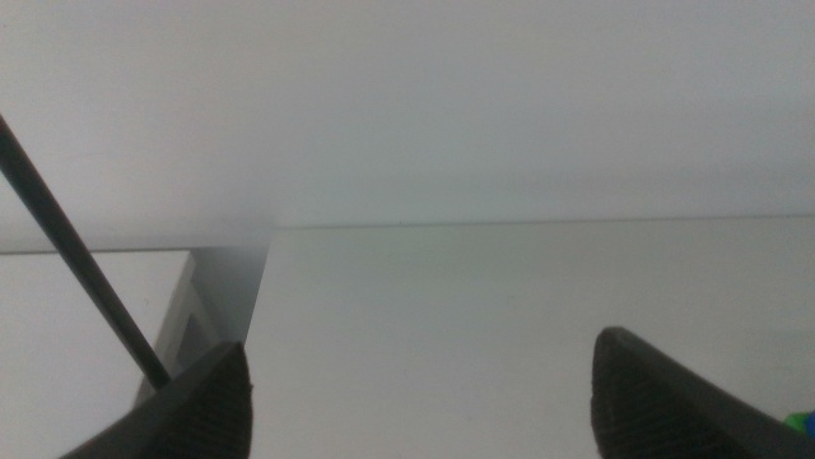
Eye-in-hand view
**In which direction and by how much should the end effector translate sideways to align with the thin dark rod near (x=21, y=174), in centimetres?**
left: 23.6

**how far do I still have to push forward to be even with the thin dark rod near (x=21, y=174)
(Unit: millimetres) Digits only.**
240

